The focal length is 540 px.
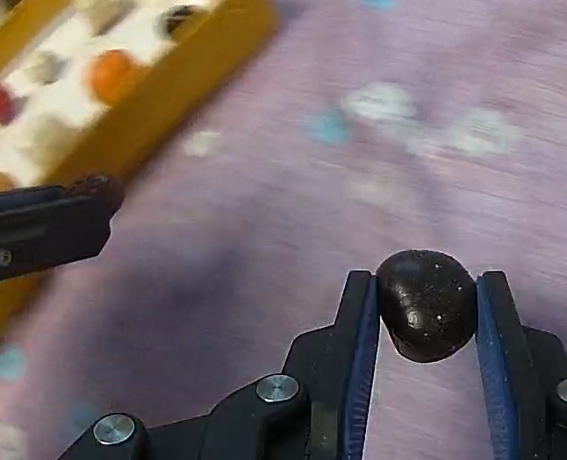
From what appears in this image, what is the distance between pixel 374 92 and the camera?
230 mm

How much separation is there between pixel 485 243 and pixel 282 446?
0.12m

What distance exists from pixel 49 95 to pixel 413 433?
0.33 metres

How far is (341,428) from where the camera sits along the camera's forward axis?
0.08 metres

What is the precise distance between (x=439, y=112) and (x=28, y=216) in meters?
0.16

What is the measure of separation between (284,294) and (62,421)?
0.12 m

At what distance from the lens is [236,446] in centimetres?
7.4

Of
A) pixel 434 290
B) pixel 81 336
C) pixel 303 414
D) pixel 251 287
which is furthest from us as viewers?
pixel 81 336

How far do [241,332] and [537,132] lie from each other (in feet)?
0.44

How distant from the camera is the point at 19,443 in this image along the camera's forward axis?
0.703ft

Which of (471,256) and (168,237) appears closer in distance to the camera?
(471,256)

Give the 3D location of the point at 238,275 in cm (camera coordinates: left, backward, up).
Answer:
(1.8, -21.3, -1.8)

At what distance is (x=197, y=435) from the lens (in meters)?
0.08

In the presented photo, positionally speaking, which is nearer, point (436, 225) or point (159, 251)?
point (436, 225)

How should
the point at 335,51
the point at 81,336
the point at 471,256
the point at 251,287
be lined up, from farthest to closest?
1. the point at 335,51
2. the point at 81,336
3. the point at 251,287
4. the point at 471,256

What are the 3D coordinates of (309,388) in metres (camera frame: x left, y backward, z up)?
(-0.003, -0.087, -0.026)

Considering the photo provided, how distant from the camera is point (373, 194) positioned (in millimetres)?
204

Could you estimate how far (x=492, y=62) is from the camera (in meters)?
0.21

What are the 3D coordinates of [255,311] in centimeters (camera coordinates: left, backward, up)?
(1.1, -20.0, -3.0)

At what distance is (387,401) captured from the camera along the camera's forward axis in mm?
162

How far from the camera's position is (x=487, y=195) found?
182 mm

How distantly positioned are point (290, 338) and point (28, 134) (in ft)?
0.67

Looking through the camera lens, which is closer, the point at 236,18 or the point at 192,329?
the point at 192,329
